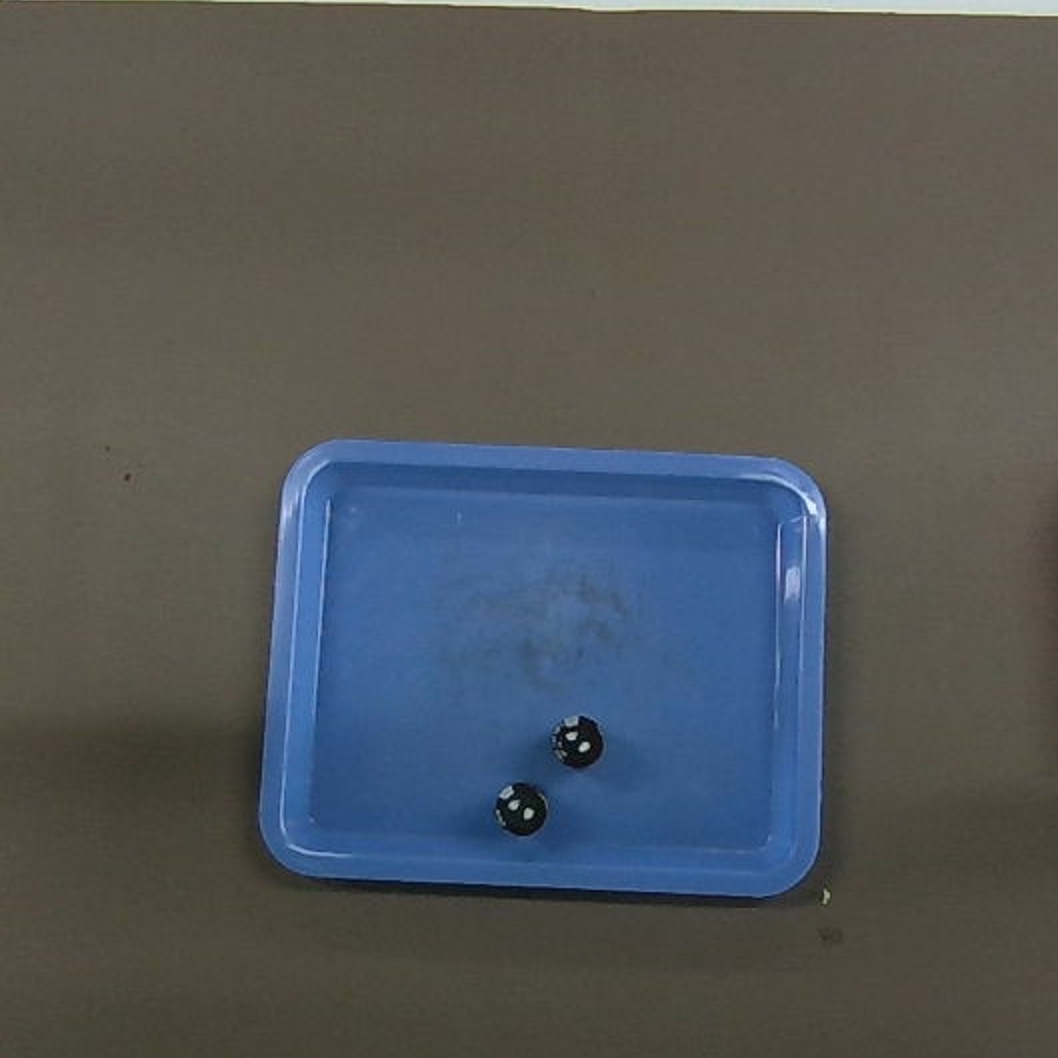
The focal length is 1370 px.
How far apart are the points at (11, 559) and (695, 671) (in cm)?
43.2
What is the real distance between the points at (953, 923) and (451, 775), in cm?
32.0
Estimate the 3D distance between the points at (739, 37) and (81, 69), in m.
0.43
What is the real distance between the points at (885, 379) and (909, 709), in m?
0.21
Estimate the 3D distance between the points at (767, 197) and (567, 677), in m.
0.34
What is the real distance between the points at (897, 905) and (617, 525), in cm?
29.0
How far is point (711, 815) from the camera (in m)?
0.84
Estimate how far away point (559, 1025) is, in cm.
82.9
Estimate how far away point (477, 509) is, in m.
0.86
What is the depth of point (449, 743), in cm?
84.4
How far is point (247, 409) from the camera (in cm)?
87.7
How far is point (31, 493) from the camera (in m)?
0.86
